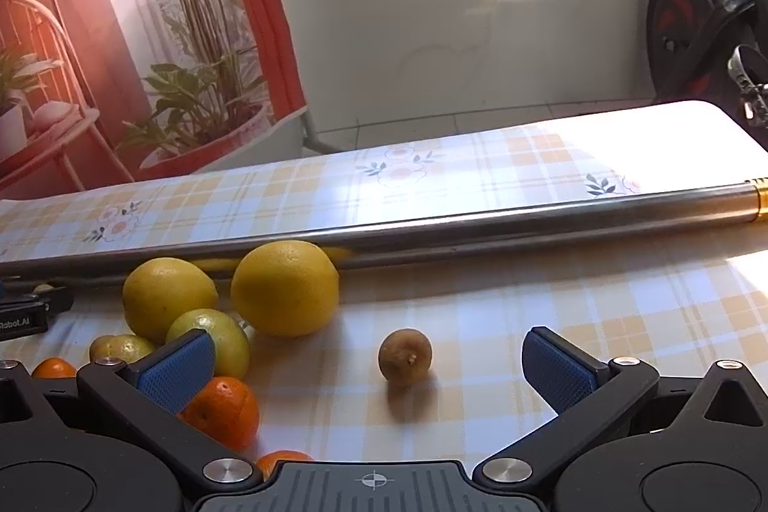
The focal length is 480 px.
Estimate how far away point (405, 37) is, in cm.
127.4
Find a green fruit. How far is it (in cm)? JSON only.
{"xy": [229, 339], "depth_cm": 23.9}
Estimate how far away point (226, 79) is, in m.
1.028
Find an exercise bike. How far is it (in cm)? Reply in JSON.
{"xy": [716, 44], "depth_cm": 75.6}
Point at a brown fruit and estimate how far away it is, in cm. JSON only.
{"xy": [406, 351], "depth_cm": 22.5}
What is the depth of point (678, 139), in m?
0.353
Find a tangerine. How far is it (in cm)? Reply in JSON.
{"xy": [222, 411], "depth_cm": 20.6}
